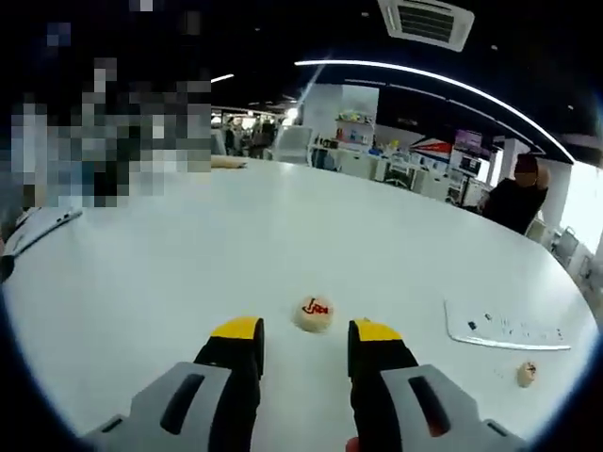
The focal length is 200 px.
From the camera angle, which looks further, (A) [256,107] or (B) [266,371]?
(A) [256,107]

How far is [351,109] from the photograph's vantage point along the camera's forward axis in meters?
3.19

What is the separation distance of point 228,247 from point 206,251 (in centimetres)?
2.6

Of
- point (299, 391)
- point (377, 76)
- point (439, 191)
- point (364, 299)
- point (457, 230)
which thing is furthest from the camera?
point (377, 76)

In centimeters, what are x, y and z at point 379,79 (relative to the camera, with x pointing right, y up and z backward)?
(173.6, 347.6, -344.8)

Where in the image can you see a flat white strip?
(509, 330)

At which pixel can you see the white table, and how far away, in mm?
(188, 282), 154 mm

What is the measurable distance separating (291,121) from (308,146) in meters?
2.34

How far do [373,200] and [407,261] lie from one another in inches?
9.82

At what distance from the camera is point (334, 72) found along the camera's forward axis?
3521 millimetres

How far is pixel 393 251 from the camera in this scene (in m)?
0.24

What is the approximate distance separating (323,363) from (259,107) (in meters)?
4.97

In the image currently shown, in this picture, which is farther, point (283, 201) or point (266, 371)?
point (283, 201)

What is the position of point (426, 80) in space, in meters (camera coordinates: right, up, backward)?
(2.599, 3.166, -2.760)

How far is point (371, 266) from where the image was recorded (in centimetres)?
21.0

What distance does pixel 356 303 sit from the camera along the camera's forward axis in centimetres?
15.9

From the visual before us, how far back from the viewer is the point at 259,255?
20.8cm

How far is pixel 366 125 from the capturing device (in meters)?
3.12

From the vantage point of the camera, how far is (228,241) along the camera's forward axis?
0.741 ft

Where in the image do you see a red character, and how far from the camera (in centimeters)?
(315, 310), 13.7 centimeters
